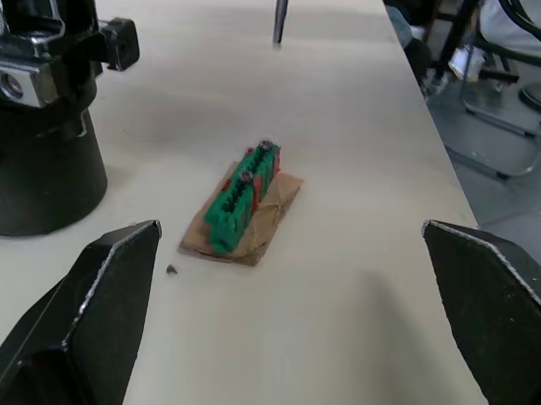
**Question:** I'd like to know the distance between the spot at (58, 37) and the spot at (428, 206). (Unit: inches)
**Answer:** 5.3

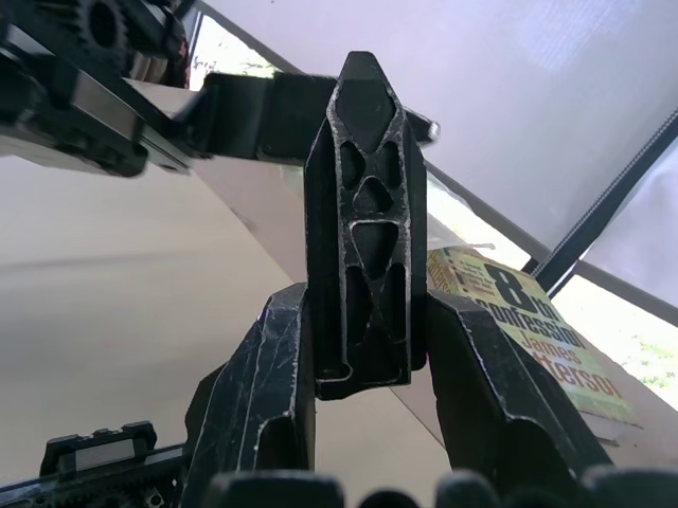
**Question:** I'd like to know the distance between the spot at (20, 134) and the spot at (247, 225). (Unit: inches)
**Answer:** 11.7

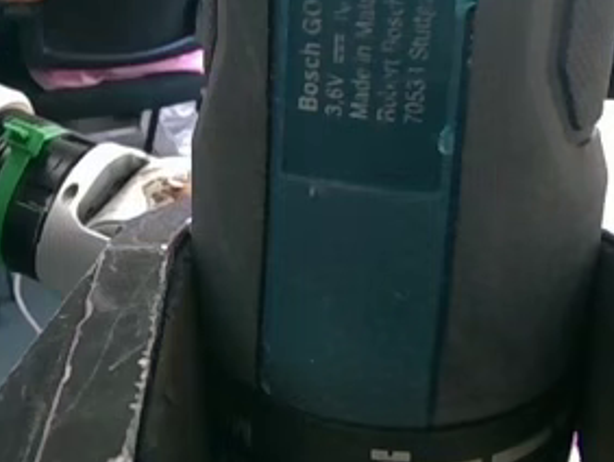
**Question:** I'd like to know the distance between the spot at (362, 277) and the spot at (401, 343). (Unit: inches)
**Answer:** 0.3

